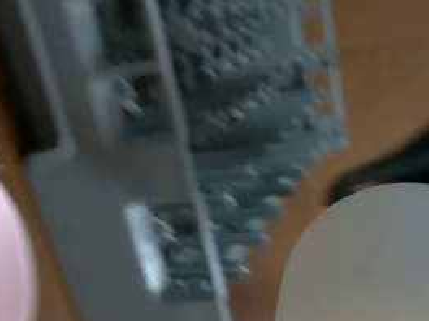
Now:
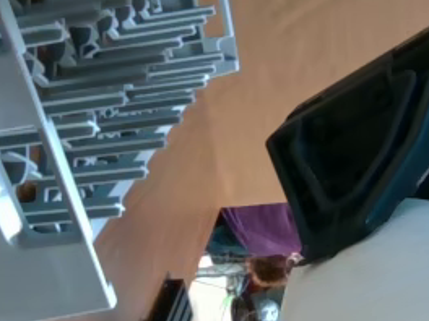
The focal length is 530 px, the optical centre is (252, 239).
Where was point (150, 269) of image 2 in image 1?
out of view
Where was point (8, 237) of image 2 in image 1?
[155, 290]
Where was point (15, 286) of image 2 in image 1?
out of view
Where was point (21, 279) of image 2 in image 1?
out of view
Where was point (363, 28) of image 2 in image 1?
out of view
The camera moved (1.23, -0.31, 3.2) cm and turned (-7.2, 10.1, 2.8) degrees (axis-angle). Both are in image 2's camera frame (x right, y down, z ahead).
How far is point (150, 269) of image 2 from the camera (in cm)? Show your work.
Same point in image 1: out of view, so can't triangulate
Estimated depth ≈ 61.4 cm
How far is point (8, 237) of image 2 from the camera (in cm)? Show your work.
Same point in image 1: (155, 290)
Lens distortion: small
Corrected for the turn = (155, 290) rotated by (7.2, -10.1, -2.8) degrees = (56, 231)
Parallax in x = 56 - 8 = 48 px
Pixels from centre = 56 - 252 = -196 px
Depth = (focal length · move right - pixels from centre · move ahead) / parallax = (530 · 1.23 - (-196) · 3.2) / 48 = (651.9 - (-627.2)) / 48 = 1279.1 / 48 = 26.6 cm
